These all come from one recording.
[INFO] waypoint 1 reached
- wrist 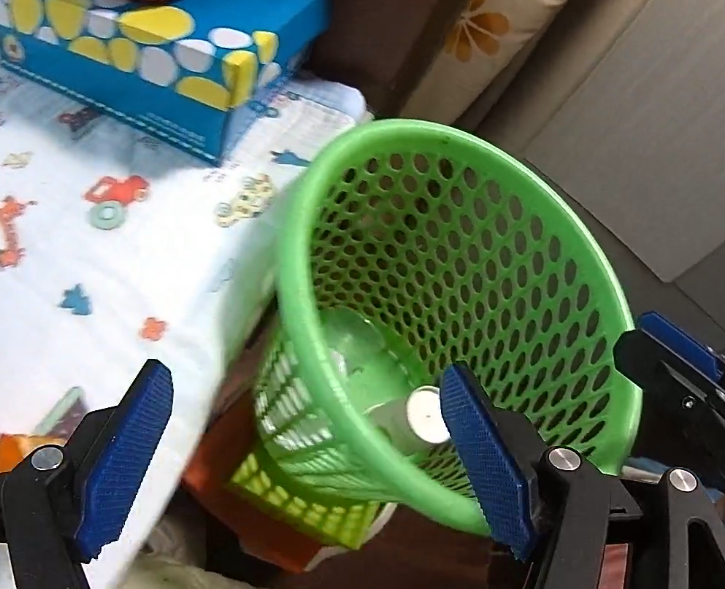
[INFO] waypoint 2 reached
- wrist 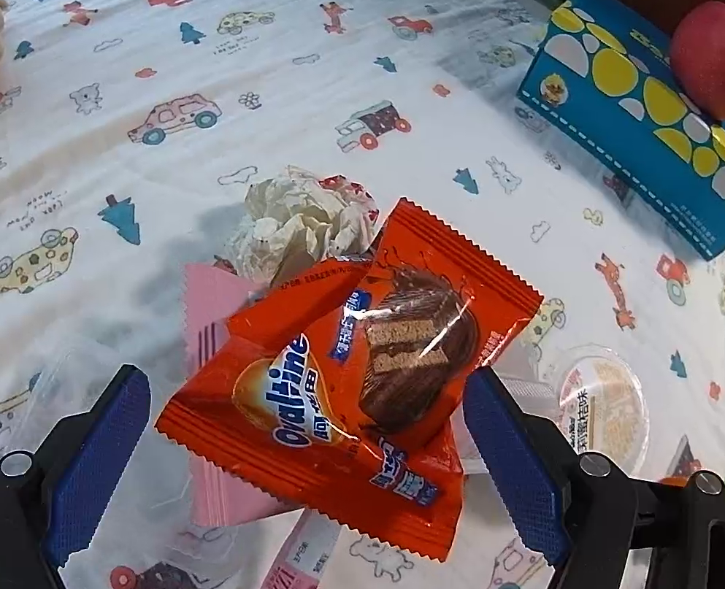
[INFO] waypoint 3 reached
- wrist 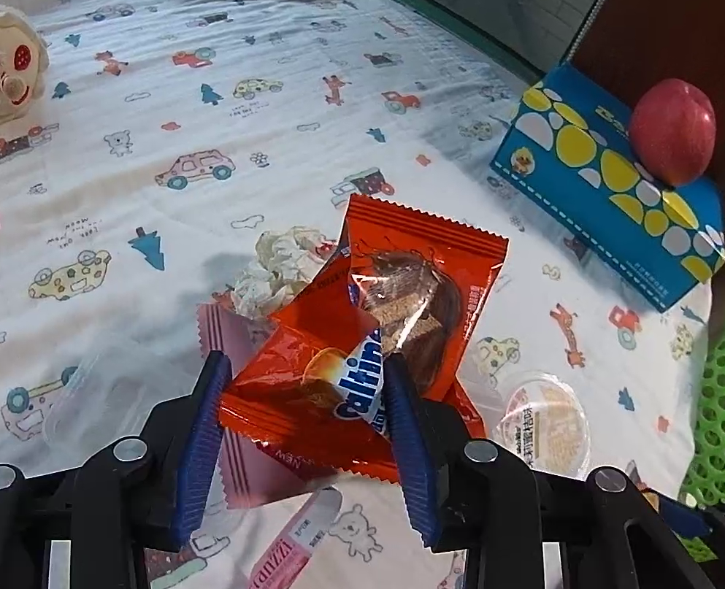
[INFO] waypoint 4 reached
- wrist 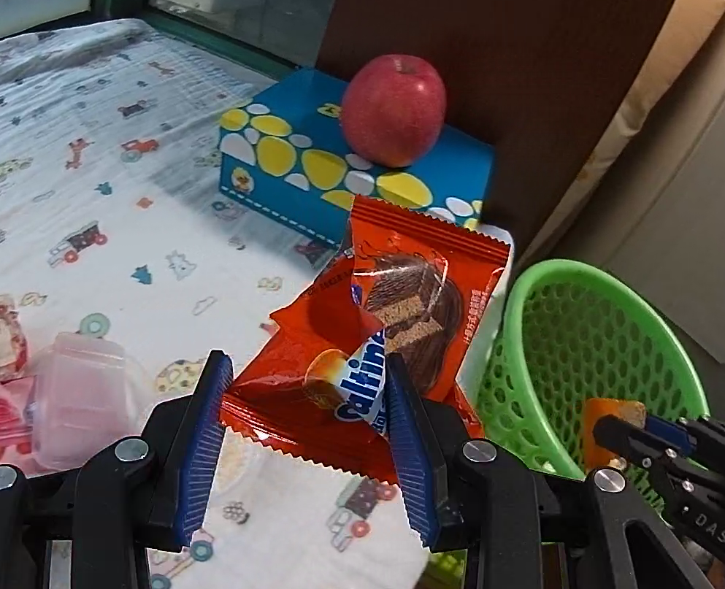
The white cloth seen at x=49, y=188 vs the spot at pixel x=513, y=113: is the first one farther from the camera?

no

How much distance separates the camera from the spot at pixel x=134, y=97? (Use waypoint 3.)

29.6 cm

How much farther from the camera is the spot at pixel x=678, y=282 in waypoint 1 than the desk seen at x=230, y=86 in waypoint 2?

41.4 cm

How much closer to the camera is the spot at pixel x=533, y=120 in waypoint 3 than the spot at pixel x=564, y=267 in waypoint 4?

7.8 cm

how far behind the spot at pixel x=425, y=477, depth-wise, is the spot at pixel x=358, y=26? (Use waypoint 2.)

20.1 cm

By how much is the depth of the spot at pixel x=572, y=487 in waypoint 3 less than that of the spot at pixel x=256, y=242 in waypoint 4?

29.5 cm

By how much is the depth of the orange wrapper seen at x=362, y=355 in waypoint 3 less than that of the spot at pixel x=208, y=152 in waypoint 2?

9.5 cm

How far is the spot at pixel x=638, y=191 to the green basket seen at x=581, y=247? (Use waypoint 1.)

35.4 cm

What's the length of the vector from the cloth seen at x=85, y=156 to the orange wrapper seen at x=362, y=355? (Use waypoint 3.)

24.8 cm

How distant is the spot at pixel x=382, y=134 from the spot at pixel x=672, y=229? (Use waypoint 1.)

57.5 cm

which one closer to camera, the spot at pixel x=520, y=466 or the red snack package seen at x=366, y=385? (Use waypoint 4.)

the spot at pixel x=520, y=466

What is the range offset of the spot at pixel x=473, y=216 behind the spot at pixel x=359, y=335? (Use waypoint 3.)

20.9 cm

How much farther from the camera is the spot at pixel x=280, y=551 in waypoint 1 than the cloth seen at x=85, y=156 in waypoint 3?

18.6 cm

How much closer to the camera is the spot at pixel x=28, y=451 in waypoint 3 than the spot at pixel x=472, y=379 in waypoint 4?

18.7 cm

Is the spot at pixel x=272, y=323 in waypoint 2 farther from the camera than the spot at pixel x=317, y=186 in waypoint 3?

no

